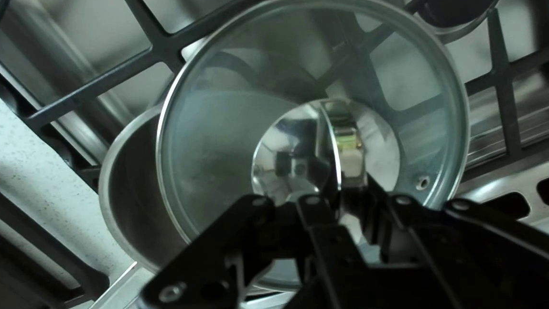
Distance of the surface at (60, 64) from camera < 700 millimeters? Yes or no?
yes
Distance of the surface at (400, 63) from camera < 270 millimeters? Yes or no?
yes
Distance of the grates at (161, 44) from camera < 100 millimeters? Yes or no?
no
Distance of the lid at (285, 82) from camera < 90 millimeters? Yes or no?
no
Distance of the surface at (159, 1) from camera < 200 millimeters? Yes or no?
no
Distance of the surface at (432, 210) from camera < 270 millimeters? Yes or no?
yes
